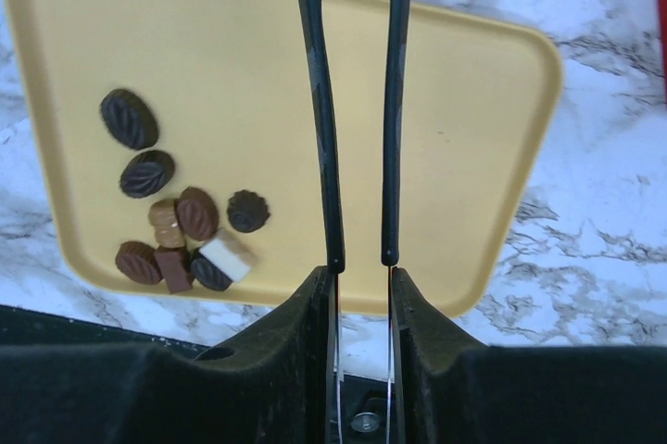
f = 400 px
Query: If someone blew on the tray at (207, 57) from the side facing away from the middle of the photo, which way would it drift in the image, right or left? Answer in JSON.
Result: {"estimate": "right"}
Query: If the image were cropped to keep only x < width / 2, would the marble be cut out? Answer in JSON.
Result: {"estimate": "yes"}
Query: The tray at (207, 57) sits toward which compass direction, east or west, if this photo was taken with the camera level and looking north? Answer in JSON.
Result: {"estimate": "west"}
